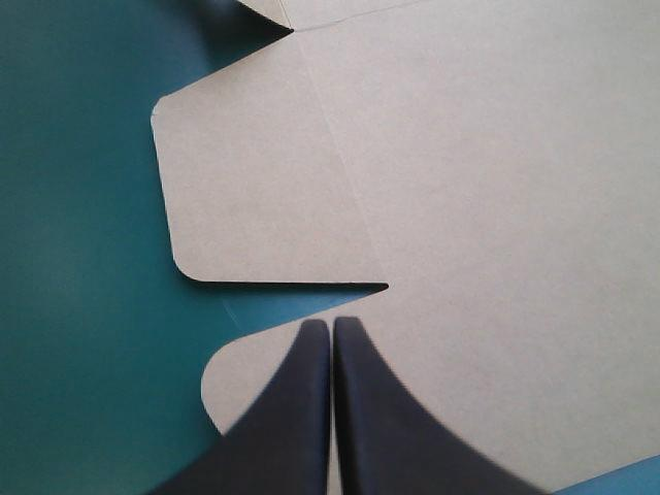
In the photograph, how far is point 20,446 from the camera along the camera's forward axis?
0.746ft

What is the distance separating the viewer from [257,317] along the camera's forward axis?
0.804ft

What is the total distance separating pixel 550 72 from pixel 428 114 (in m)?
0.076

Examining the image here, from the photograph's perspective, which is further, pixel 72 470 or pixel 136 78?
pixel 136 78

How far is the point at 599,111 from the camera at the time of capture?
11.12 inches

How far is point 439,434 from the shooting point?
7.2 cm

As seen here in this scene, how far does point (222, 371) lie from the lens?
23.5cm

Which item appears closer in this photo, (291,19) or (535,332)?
(535,332)

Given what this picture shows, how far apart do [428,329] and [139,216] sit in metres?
0.160

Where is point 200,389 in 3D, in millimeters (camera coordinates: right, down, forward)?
(-57, 76, 232)

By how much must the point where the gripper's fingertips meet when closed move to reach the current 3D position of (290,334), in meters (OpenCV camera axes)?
(-0.018, 0.022, 0.120)

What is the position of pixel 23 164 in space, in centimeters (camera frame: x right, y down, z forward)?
(-17.1, -3.3, 29.1)

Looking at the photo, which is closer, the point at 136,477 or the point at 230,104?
the point at 136,477

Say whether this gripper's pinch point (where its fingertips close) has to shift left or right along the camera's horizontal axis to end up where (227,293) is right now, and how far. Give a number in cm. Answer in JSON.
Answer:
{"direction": "left", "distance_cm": 5.0}

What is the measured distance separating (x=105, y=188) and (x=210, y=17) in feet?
0.440

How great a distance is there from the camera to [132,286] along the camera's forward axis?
0.840ft

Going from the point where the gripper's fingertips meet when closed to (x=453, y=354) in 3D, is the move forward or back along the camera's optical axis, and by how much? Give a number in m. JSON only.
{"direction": "forward", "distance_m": 0.112}

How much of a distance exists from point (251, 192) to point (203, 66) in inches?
3.78

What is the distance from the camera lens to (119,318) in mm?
249

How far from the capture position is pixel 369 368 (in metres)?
0.091

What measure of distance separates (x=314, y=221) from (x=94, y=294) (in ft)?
0.378

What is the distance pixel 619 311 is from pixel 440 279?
0.263ft

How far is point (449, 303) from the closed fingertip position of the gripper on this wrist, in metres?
0.134

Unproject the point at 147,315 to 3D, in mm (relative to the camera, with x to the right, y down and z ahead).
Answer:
(-87, 45, 249)

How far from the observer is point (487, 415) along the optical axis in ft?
0.721
